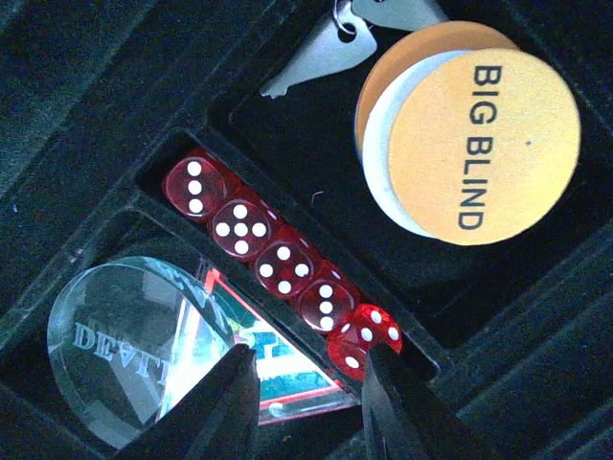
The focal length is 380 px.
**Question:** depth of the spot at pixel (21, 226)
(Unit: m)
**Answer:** Roughly 0.112 m.

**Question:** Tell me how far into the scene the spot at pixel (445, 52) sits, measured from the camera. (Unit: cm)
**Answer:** Roughly 9.1 cm.

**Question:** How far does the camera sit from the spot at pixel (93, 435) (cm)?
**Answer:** Roughly 11.9 cm.

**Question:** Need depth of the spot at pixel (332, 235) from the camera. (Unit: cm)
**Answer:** Roughly 10.7 cm.

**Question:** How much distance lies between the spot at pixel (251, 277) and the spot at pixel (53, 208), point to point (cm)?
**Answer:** Roughly 6.3 cm.

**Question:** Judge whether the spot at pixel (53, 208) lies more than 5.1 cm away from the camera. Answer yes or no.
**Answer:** Yes.

